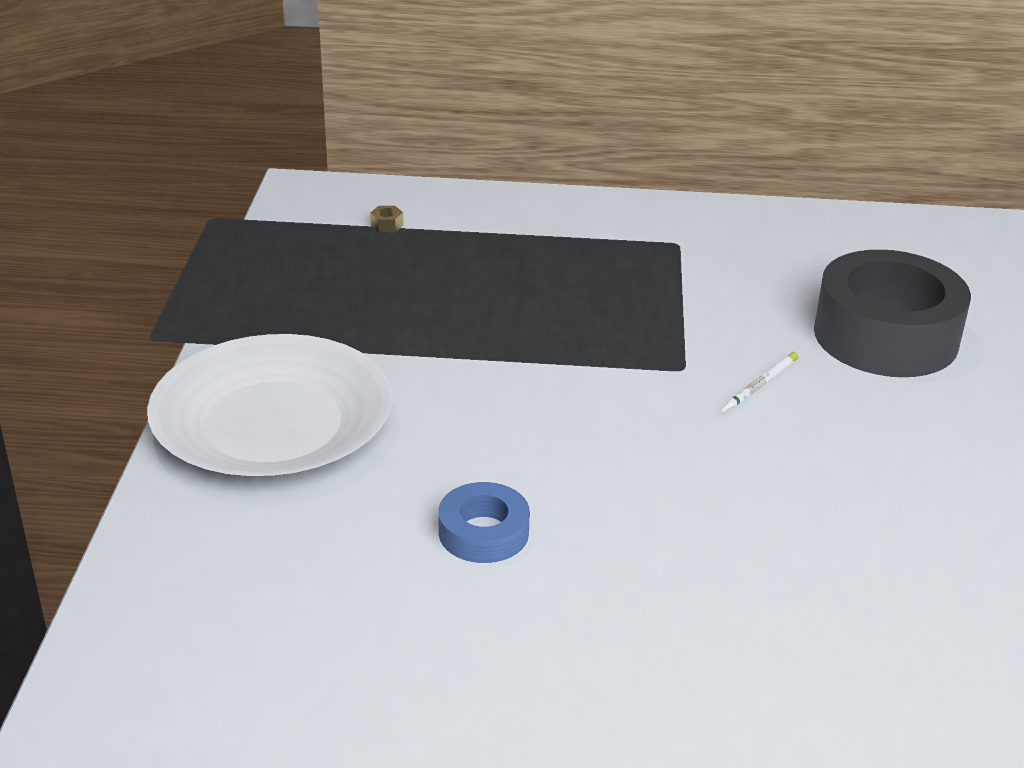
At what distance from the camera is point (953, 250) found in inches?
50.74

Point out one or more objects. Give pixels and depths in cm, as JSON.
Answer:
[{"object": "nut", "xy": [386, 219], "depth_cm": 128.4}, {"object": "plate", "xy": [269, 405], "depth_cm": 107.0}]

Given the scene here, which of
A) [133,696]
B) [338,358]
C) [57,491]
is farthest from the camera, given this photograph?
[57,491]

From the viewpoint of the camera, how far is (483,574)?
931 millimetres

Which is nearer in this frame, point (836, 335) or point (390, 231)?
point (836, 335)

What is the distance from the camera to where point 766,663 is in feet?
2.863

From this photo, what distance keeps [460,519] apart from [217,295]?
36.7 cm

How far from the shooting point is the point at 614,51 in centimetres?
164.1

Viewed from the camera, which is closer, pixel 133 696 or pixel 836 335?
pixel 133 696

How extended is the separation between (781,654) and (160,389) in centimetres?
48.0

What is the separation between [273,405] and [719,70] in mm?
797

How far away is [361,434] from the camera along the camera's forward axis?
102.2 cm

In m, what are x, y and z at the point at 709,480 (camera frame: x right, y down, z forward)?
(0.138, 0.067, 1.015)

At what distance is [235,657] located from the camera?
86.7cm

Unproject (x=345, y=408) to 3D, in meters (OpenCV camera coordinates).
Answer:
(-0.122, 0.018, 1.065)

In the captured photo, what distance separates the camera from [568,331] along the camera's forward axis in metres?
1.166

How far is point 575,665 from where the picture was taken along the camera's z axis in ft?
2.847

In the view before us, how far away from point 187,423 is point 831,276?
0.512 meters
